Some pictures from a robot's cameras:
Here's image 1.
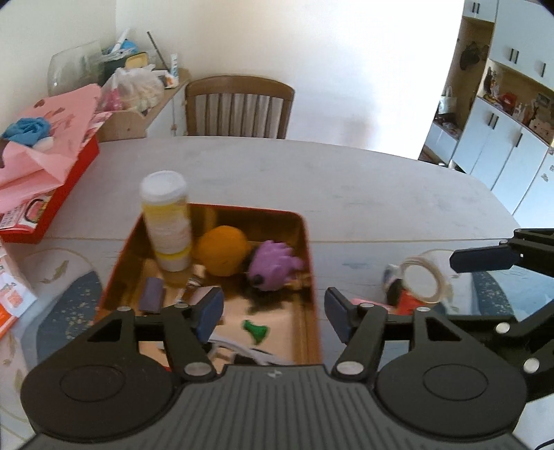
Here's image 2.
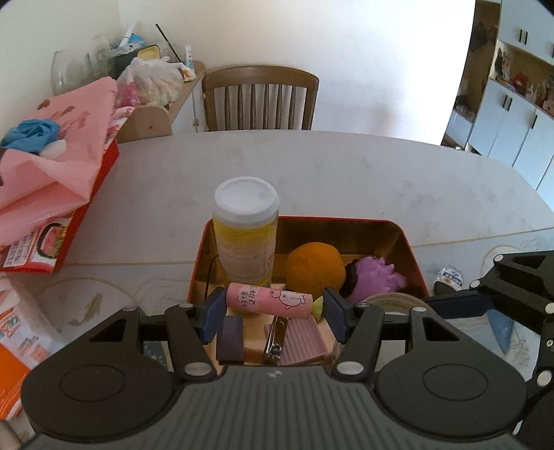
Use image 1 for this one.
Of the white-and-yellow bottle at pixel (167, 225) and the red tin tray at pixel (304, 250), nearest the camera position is the white-and-yellow bottle.
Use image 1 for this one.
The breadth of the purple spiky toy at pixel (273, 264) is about 0.054 meters.
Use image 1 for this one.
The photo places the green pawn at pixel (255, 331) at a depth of 0.242 meters.
